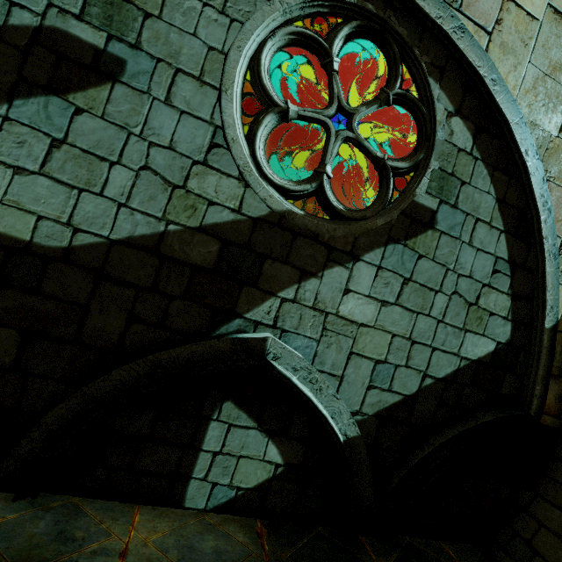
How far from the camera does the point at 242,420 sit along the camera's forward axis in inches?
130

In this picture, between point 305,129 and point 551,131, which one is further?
point 305,129

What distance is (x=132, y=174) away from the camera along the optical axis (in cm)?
300

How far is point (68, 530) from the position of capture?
2.60 m

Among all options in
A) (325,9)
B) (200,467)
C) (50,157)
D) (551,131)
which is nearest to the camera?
(50,157)

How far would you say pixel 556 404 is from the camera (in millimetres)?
4609

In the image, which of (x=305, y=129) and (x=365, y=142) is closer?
(x=365, y=142)

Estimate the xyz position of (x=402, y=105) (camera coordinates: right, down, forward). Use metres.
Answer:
(1.67, -2.40, 3.85)

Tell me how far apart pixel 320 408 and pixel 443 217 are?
10.1 feet

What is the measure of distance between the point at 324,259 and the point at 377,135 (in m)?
8.23

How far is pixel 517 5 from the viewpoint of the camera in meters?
3.97

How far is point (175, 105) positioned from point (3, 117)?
63.2 inches

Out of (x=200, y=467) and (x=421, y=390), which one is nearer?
(x=200, y=467)

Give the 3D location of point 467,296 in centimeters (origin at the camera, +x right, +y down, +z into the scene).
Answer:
(275, 23, 414)

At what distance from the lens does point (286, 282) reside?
3473 millimetres

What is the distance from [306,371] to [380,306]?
53.6 inches

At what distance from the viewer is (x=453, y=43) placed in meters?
3.72

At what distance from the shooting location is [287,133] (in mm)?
9328

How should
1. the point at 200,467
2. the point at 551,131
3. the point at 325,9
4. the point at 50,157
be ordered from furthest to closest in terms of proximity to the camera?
the point at 551,131
the point at 325,9
the point at 200,467
the point at 50,157

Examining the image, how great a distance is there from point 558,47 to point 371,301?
15.6ft

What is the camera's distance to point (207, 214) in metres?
3.21

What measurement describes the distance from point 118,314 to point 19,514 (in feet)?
6.41

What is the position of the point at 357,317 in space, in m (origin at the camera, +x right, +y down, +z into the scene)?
(1.02, 0.48, 3.73)
